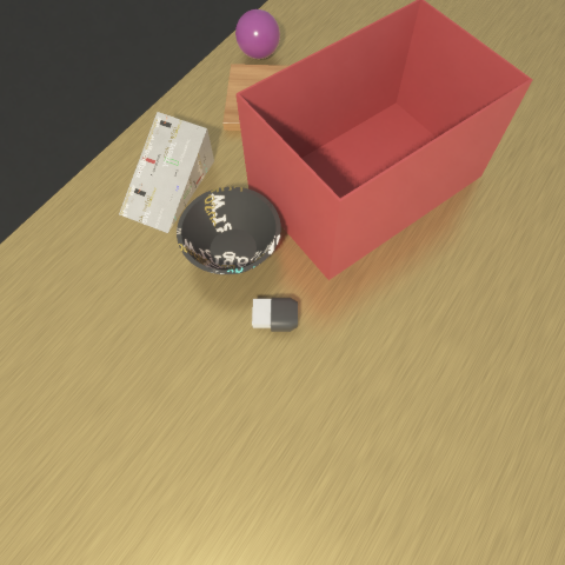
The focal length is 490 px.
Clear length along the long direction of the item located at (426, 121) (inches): 7.4
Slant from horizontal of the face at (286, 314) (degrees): 3
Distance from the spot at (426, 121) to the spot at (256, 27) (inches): 8.0
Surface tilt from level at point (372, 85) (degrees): 90
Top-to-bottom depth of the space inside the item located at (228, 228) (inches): 1.3
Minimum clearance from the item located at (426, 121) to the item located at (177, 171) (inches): 1.8
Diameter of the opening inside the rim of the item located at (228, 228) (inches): 3.1
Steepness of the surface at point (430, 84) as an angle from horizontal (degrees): 90
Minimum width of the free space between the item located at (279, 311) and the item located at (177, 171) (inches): 4.3
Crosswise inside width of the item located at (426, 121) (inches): 4.7
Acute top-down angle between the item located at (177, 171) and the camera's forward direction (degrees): 26
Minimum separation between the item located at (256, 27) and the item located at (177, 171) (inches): 5.3
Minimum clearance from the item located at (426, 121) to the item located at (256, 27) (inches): 4.9
